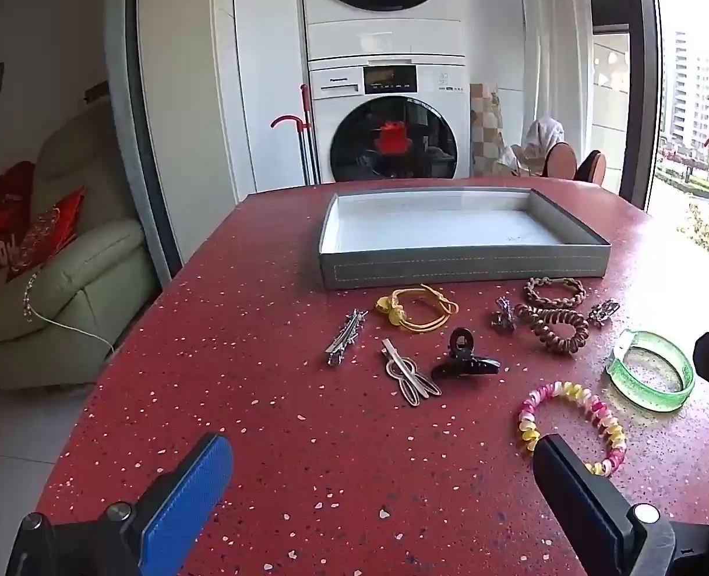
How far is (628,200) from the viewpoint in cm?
95.3

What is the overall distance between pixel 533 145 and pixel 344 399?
120.2cm

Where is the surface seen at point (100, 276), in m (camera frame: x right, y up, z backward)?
(-0.766, 0.058, -0.888)

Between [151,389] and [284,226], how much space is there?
32.0 centimetres

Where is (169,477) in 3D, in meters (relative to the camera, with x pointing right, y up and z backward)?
(-0.051, -0.048, -0.077)

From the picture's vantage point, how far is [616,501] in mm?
57

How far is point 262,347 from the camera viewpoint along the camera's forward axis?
267mm

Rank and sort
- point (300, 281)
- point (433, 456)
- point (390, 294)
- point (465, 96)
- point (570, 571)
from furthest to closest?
point (465, 96) → point (300, 281) → point (390, 294) → point (433, 456) → point (570, 571)

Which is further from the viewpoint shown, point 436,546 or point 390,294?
point 390,294

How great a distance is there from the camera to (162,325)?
1.031ft

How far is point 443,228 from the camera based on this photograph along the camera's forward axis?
428mm

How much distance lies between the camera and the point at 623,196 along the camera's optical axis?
0.979m

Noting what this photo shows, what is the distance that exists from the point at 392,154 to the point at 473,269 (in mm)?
1133

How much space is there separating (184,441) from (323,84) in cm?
130.9

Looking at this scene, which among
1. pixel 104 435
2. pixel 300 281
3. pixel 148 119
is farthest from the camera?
pixel 148 119

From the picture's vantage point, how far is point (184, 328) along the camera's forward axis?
0.306 metres

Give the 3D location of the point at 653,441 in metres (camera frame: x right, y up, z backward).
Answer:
(0.177, -0.086, -0.143)

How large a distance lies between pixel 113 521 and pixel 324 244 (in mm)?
303

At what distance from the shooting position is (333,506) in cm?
14.9

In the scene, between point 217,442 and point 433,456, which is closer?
point 217,442

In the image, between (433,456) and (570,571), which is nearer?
(570,571)

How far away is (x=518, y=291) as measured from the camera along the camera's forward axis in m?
0.297

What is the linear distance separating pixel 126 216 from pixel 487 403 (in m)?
1.387
